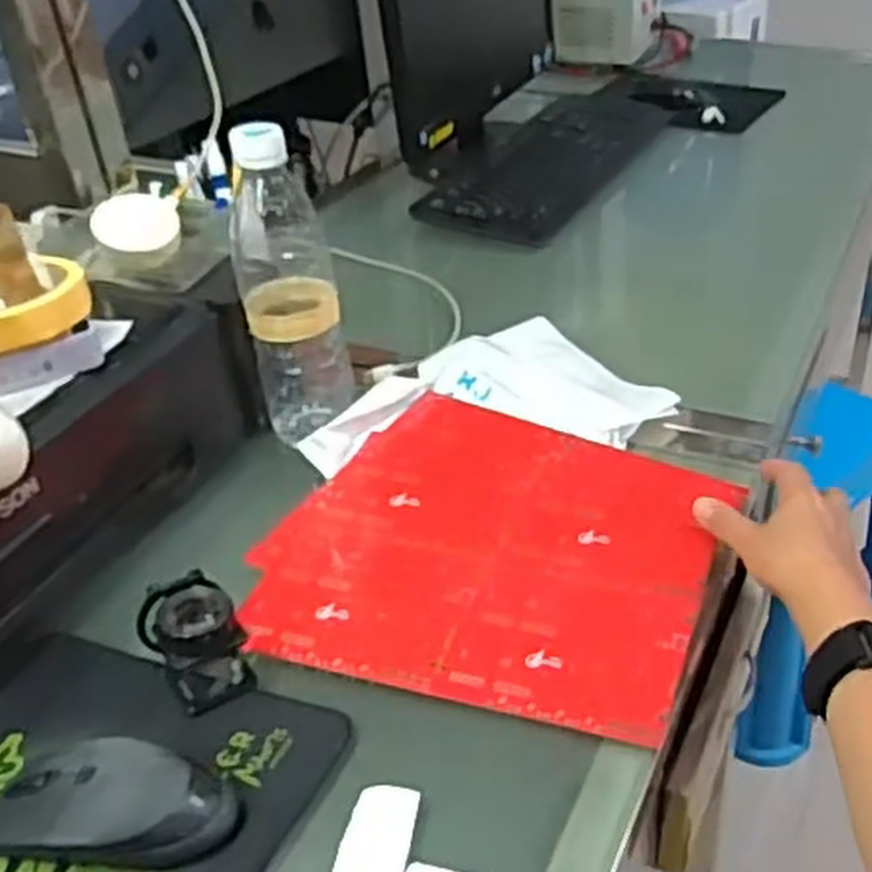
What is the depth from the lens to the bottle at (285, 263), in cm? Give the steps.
Edges: (252, 120), (318, 430)
Real size across the view: about 22.3 cm
Size in the image = sqrt((318 - 252)^2 + (430 - 120)^2) = 317 px
Focal length: about 1000 px
Distance = focal length * real size / size in the image = 1000 * 22.3 / 317 = 70.3 cm
